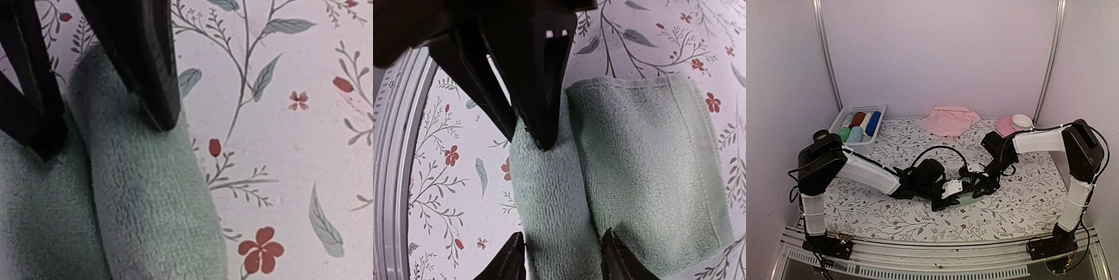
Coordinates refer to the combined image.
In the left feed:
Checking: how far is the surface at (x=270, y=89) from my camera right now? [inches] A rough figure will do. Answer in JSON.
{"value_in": 6}

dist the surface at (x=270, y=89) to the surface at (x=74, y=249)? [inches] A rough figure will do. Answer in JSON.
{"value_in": 4}

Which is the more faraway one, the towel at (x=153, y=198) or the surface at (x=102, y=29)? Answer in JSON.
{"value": "towel at (x=153, y=198)"}

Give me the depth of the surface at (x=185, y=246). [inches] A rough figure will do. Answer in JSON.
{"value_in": 3}

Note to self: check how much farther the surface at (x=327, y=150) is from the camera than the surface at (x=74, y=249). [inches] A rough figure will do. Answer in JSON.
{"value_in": 1}

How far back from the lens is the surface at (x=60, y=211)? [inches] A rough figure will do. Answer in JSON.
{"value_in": 4}

